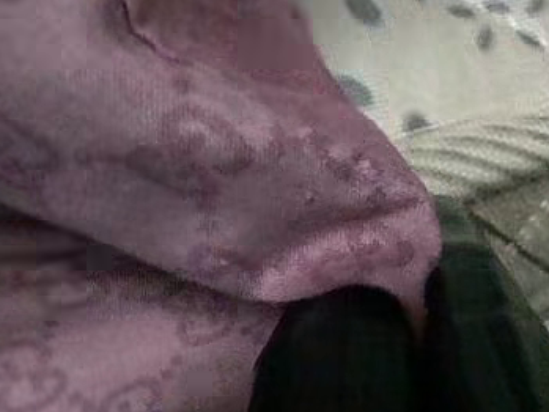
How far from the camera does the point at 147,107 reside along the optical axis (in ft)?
0.204

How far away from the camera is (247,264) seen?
0.074 meters

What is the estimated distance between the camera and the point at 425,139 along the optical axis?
106 mm

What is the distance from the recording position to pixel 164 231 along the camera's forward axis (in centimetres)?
7.3

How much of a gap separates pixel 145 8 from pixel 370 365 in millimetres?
41

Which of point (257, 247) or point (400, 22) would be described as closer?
point (257, 247)

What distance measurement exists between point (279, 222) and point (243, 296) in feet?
0.039

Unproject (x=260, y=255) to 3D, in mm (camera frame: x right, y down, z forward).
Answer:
(-1, 5, 73)

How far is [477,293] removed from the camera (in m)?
0.064

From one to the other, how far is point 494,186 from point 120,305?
6.7cm

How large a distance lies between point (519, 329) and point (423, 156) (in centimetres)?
4.5

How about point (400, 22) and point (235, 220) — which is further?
point (400, 22)

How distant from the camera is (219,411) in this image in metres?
0.082

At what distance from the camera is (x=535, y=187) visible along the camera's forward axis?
0.375 feet

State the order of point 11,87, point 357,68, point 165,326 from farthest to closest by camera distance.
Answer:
point 357,68 → point 165,326 → point 11,87

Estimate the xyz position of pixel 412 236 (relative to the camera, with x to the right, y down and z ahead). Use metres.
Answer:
(0.015, 0.003, 0.069)

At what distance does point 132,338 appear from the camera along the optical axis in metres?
0.081

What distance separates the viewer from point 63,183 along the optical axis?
70 mm

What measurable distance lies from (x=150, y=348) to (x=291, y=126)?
0.109ft

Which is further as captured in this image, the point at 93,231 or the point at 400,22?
the point at 400,22

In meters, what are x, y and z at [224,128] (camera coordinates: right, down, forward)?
(-0.005, -0.008, 0.064)

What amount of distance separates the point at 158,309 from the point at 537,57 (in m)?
0.087

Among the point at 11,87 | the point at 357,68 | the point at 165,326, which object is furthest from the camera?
the point at 357,68
